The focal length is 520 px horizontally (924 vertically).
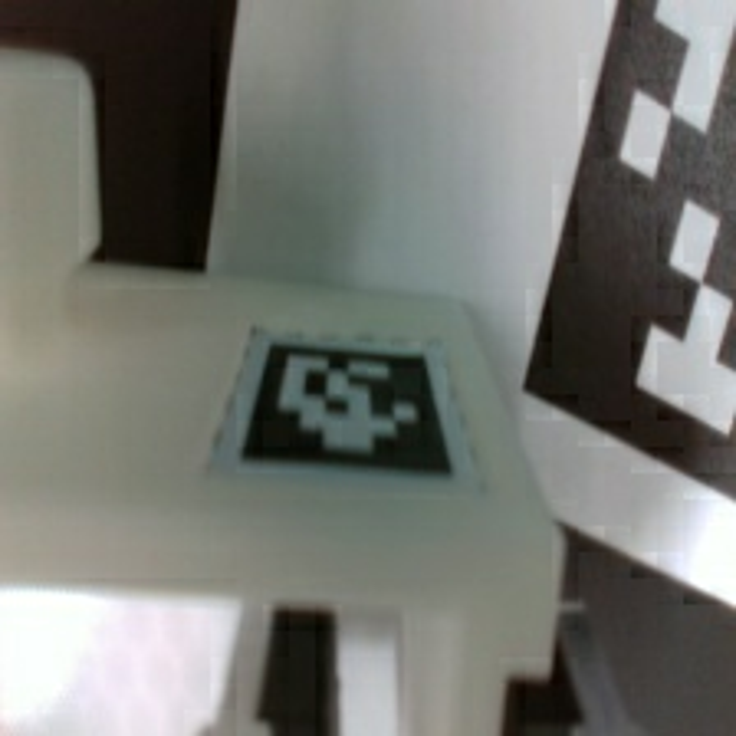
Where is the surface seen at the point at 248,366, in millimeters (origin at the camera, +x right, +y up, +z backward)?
(-15, 0, -62)

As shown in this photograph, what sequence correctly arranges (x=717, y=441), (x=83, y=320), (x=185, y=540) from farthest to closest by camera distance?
(x=717, y=441) > (x=83, y=320) > (x=185, y=540)

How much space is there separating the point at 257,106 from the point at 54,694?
0.071 metres

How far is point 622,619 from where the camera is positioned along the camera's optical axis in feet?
0.320

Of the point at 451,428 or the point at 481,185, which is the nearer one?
the point at 451,428

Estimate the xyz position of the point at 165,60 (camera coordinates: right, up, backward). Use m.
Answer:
(-0.031, 0.025, -0.077)

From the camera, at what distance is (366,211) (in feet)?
0.269

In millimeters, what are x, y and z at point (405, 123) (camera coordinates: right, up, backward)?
(5, 21, -80)

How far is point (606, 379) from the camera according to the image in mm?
89

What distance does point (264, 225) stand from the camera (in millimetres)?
82

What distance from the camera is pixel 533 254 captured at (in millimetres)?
84

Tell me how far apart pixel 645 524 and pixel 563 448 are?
0.018 metres

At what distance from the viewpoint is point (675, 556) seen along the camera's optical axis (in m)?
0.096

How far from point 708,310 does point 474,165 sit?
0.139ft

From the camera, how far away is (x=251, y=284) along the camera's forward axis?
0.081m

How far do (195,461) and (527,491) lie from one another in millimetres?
31

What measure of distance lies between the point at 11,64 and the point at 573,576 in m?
0.094

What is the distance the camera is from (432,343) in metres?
0.072

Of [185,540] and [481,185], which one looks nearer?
[185,540]

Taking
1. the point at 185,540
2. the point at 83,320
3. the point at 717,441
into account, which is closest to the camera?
the point at 185,540

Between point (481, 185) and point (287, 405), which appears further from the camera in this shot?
point (481, 185)

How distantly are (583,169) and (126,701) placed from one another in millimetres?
95

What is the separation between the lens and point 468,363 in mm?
68
